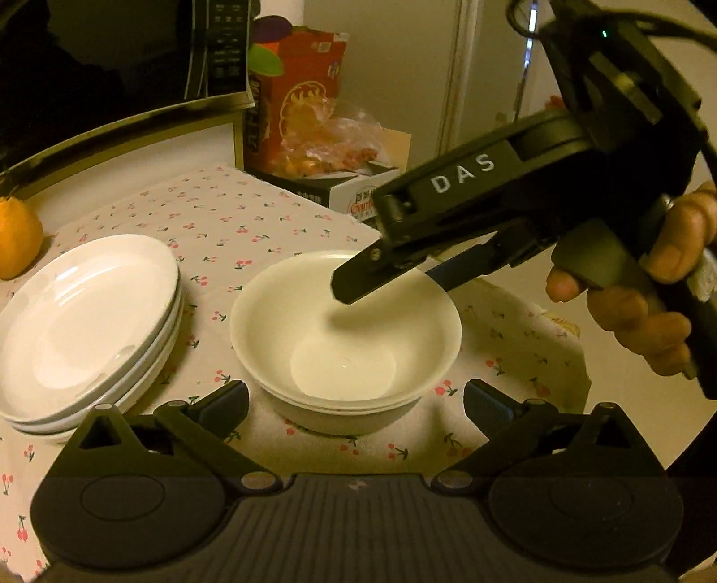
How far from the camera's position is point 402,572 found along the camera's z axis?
0.120 feet

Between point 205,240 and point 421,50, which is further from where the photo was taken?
point 421,50

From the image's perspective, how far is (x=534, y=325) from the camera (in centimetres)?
24.2

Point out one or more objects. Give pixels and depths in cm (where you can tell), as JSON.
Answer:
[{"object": "microwave", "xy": [112, 58]}, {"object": "red box", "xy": [296, 90], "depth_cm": 60.6}, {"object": "cherry-print tablecloth", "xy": [251, 224], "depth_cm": 33.3}]

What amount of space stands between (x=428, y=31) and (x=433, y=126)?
23.4 centimetres

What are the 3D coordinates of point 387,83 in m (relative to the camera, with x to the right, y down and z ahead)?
(0.074, -0.514, 0.651)

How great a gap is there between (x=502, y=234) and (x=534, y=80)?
250.1 centimetres

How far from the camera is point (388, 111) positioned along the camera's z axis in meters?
0.694

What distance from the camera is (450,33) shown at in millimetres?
507

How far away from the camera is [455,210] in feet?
0.338

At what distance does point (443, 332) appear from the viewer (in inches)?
6.33

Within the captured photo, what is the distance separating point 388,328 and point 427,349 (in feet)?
0.099

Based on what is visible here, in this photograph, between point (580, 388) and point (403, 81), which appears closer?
point (580, 388)

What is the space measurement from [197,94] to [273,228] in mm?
266

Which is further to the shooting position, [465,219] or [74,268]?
[74,268]

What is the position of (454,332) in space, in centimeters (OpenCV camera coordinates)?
(4.7, 1.3, 15.3)

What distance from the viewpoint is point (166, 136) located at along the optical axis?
40.4 centimetres

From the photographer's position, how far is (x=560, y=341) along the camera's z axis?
0.229 m
